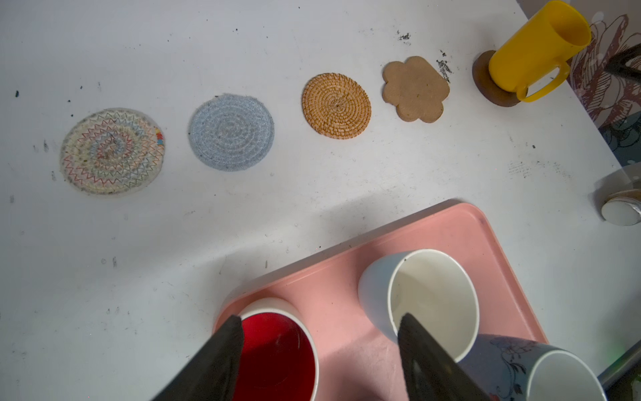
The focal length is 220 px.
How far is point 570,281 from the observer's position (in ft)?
1.11

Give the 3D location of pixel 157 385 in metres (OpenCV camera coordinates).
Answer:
(-0.158, 0.174, 0.220)

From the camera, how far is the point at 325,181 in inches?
12.19

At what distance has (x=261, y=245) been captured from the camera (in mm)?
273

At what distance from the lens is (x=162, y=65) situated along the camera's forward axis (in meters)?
0.31

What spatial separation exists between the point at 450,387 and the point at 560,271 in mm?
440

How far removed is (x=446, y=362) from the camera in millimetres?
68

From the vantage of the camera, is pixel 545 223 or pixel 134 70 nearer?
pixel 134 70

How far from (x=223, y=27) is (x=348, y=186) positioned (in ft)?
0.98

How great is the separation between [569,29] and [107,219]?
0.68 metres

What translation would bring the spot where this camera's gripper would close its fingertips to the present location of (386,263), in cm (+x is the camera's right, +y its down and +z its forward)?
(6.4, 0.9, 11.9)

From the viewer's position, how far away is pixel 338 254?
10.87 inches

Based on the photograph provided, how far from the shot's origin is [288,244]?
0.915 feet

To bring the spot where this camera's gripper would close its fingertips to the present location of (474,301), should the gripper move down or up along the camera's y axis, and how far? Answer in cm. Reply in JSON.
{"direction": "down", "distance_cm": 3.3}

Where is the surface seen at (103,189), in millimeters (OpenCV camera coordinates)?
(-241, -7, 251)

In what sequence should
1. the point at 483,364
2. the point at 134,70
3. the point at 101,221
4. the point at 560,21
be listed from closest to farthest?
the point at 483,364, the point at 101,221, the point at 134,70, the point at 560,21

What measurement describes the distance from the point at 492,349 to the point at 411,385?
20.8 cm

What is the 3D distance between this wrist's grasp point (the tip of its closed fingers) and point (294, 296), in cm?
17.8

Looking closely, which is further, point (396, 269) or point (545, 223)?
point (545, 223)

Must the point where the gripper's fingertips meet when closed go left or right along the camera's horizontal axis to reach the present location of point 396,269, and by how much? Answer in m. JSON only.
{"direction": "right", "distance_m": 0.063}

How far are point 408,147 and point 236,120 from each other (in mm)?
256

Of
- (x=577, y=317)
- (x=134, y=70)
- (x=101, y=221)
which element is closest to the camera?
(x=101, y=221)

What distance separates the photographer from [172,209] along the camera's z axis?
0.26m

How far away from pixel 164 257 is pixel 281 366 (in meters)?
0.17

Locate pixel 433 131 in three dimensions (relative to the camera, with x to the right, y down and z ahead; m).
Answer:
(0.187, -0.099, 0.368)

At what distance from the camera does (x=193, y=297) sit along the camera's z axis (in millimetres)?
245

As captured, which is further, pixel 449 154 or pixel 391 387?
pixel 449 154
